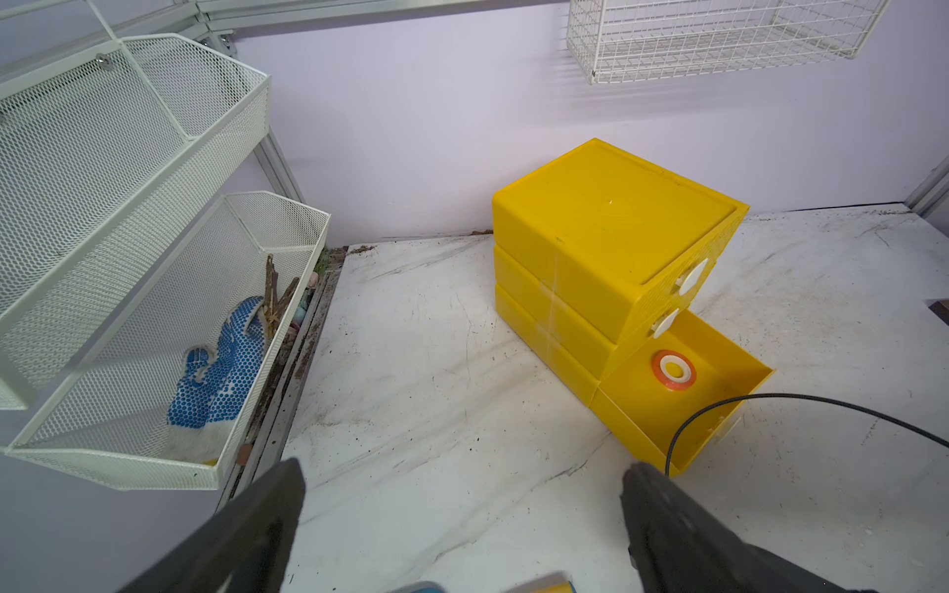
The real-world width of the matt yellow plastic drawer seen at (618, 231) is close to 21.7 centimetres.
